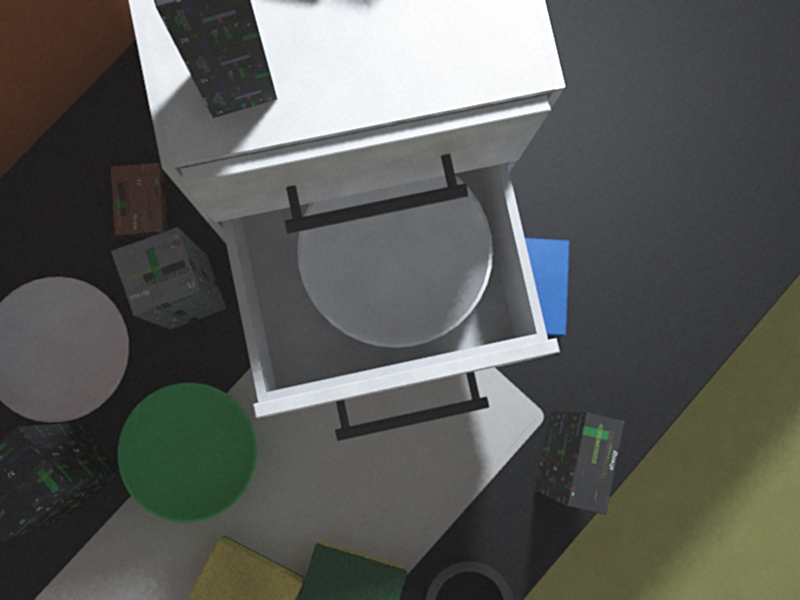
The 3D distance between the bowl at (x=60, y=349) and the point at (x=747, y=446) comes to 138.2 cm.
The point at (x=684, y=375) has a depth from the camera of 115.8 cm.
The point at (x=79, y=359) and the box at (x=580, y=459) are 57.2 cm apart.
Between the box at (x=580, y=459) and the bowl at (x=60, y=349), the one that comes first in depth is the box.
